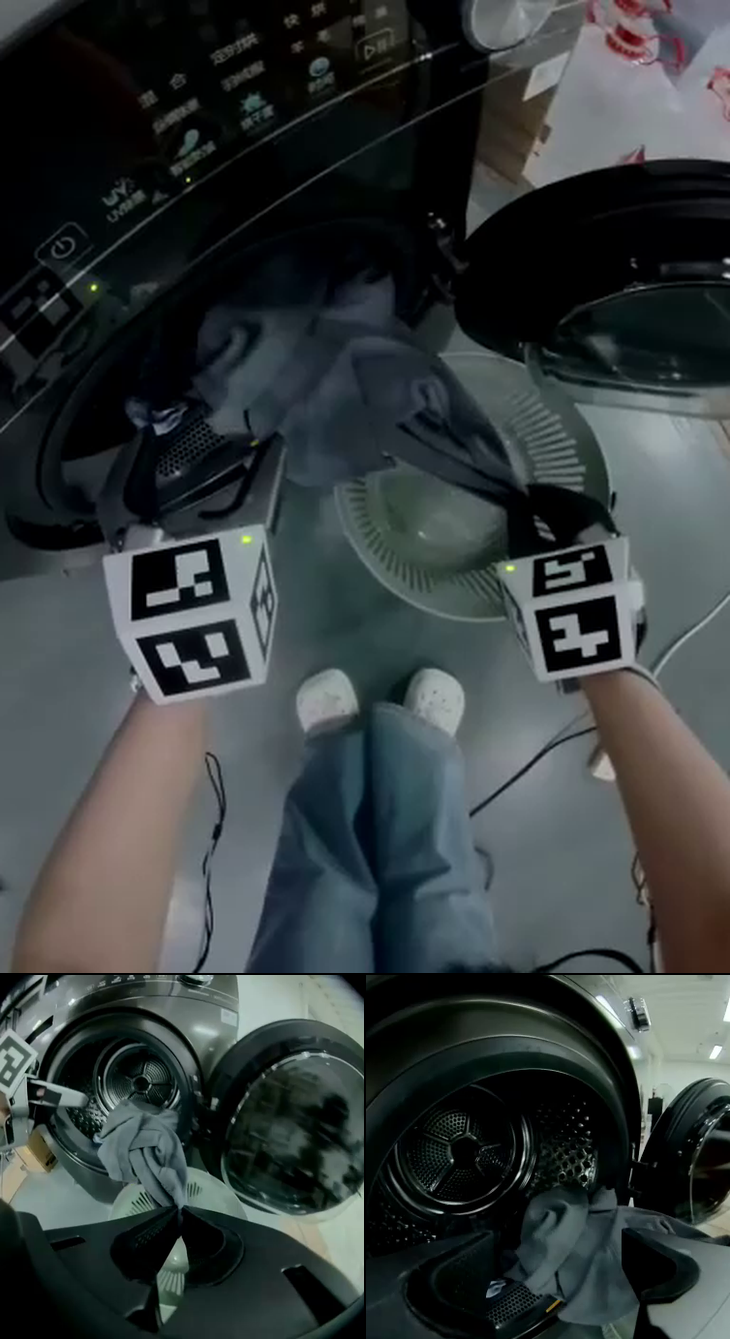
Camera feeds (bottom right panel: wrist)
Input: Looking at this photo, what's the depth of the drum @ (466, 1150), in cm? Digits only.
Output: 48.8
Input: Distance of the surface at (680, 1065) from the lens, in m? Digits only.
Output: 3.347
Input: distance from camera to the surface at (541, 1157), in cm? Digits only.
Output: 60.9
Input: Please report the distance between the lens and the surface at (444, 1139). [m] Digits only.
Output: 0.434
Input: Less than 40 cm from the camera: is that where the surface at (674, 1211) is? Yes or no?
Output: yes
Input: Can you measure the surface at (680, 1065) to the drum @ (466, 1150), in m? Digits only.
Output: 6.268
